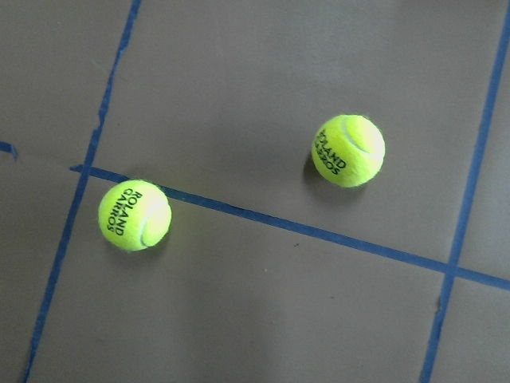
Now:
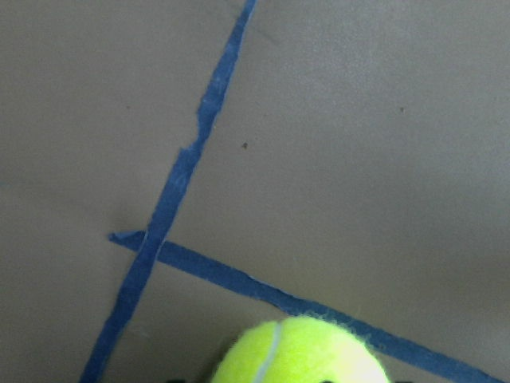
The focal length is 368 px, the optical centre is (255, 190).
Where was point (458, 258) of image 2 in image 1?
[212, 157]
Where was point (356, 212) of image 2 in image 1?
[167, 144]
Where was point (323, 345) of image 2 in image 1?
[133, 182]
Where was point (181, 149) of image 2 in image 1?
[93, 129]
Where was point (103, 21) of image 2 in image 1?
[57, 83]
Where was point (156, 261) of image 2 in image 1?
[89, 175]
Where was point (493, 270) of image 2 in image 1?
[228, 160]
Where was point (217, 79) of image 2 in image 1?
[104, 99]
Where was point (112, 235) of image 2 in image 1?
[70, 167]
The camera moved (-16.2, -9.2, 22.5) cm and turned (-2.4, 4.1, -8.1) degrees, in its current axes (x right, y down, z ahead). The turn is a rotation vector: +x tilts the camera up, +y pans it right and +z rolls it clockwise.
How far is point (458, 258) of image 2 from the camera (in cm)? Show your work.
In image 1: (212, 157)
Lens distortion: small
With the camera's turn undone = (212, 157) rotated by (2.4, -4.1, 8.1) degrees = (191, 133)
Parallax in x = 191 - 458 = -267 px
Pixels from centre = 191 - 255 = -64 px
Depth = (focal length × move right - pixels from centre × move ahead) / parallax = (368 × (-16.2) - (-64) × 22.5) / (-267) = (-5961.6 - (-1440)) / (-267) = -4521.6 / (-267) = 16.9 cm
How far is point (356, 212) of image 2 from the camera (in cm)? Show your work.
In image 1: (167, 144)
Lens distortion: small
With the camera's turn undone = (167, 144) rotated by (2.4, -4.1, 8.1) degrees = (147, 113)
Parallax in x = 147 - 356 = -209 px
Pixels from centre = 147 - 255 = -108 px
Depth = (focal length × move right - pixels from centre × move ahead) / parallax = (368 × (-16.2) - (-108) × 22.5) / (-209) = (-5961.6 - (-2430)) / (-209) = -3531.6 / (-209) = 16.9 cm
